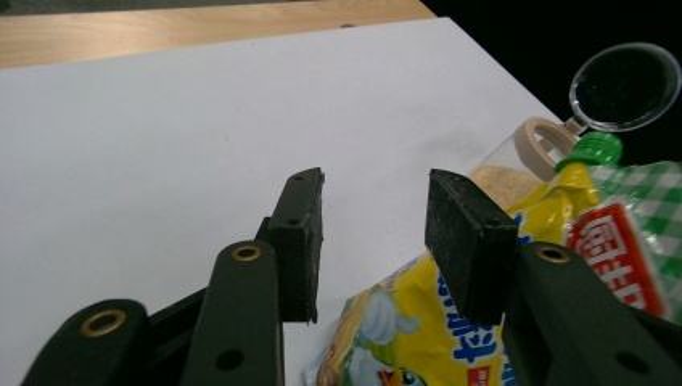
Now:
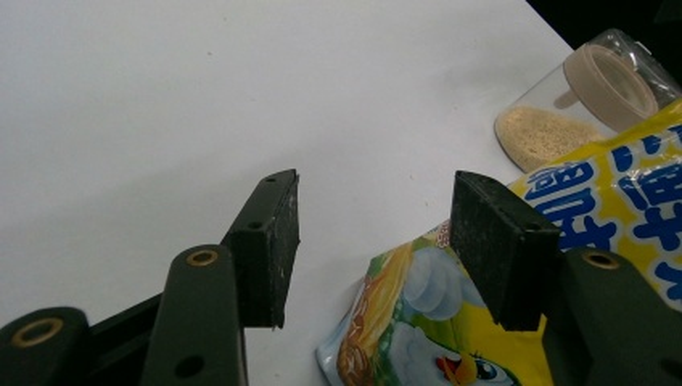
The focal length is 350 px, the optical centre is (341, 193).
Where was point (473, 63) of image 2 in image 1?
[448, 128]
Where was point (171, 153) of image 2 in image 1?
[196, 219]
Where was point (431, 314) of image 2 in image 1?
[377, 340]
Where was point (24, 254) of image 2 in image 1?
[94, 297]
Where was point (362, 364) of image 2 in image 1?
[332, 379]
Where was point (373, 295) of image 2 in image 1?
[343, 327]
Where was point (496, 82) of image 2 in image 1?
[468, 144]
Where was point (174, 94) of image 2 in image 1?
[199, 172]
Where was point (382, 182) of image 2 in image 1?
[362, 236]
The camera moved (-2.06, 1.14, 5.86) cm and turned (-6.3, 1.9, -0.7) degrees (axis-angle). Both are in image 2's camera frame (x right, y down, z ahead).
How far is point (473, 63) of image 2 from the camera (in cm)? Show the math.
Match in image 1: (448, 128)
Lens distortion: small
Without the rotation = (448, 128) rotated by (6.3, -1.9, 0.7) degrees = (439, 89)
Shift in x = 439 - 473 = -34 px
Pixels from centre = 439 - 341 = 98 px
Depth = (focal length * move right - pixels from centre * move ahead) / shift = (350 * (-2.06) - 98 * 5.86) / (-34) = (-721 - 574.28) / (-34) = -1295.28 / (-34) = 38.1 cm
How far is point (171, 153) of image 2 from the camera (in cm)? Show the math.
Match in image 1: (196, 219)
Lens distortion: small
Without the rotation = (196, 219) rotated by (6.3, -1.9, 0.7) degrees = (182, 179)
Shift in y = 179 - 153 = 26 px
Pixels from centre = 179 - 193 = -14 px
Depth = (focal length * move down - pixels from centre * move ahead) / shift = (350 * 1.14 - (-14) * 5.86) / 26 = (399 - (-82.04)) / 26 = 481.04 / 26 = 18.5 cm
